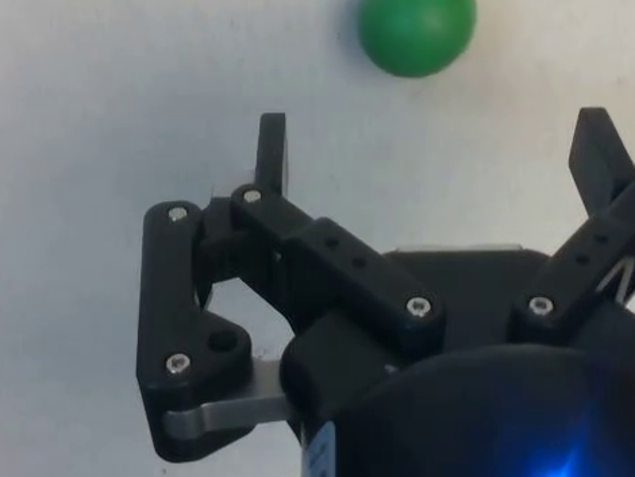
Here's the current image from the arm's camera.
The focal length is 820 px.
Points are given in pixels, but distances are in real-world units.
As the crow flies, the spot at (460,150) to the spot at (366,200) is 49 mm.
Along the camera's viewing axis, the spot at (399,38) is 283 mm out.
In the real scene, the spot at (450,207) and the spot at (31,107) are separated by 188 mm, point to point.
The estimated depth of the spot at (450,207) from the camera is 374 mm.
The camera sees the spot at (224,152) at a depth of 362 mm.
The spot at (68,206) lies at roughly 386 mm from the camera.
